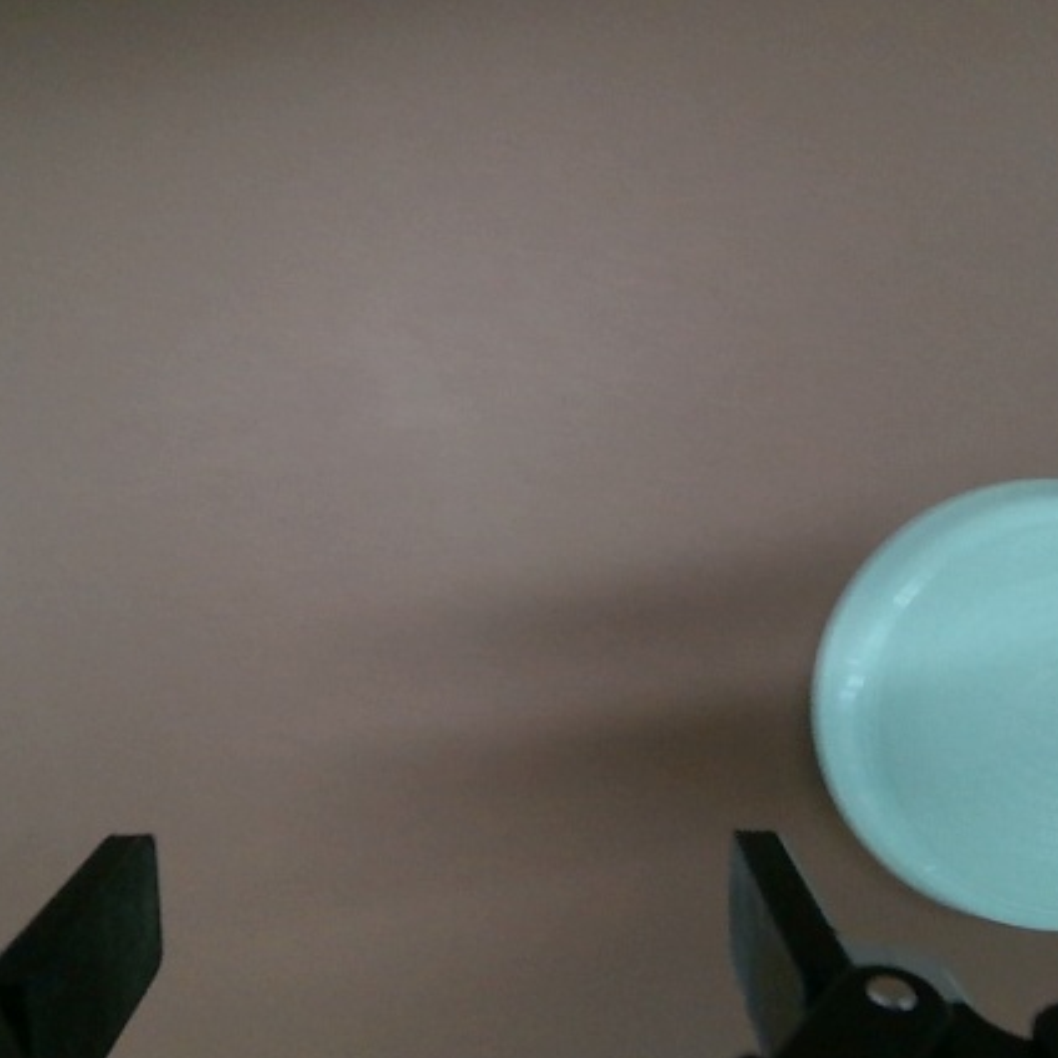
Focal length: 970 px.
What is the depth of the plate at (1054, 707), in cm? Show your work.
Actual span ≈ 17.2 cm
Edges: (1054, 482), (1054, 929)
Span in pixels = 929 − 482 = 447 px
Distance = focal length × actual span / span in pixels = 970 × 17.2 / 447 = 37.3 cm
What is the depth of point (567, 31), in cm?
38.9
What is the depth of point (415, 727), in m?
0.404
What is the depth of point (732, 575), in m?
0.391
